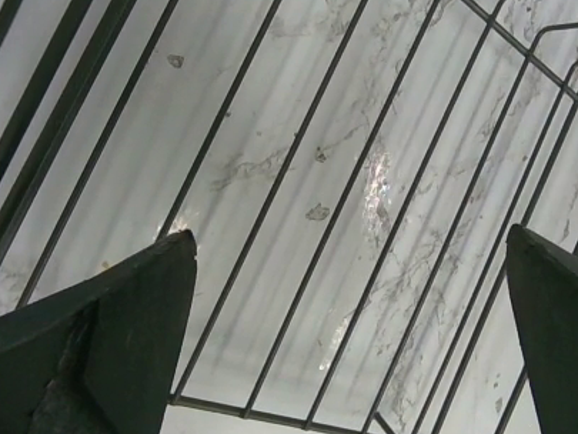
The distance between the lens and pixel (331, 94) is 9.1in.
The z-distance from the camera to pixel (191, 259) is 6.0in.
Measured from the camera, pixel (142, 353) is 4.7in away.
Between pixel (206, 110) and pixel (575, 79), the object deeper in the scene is pixel (575, 79).
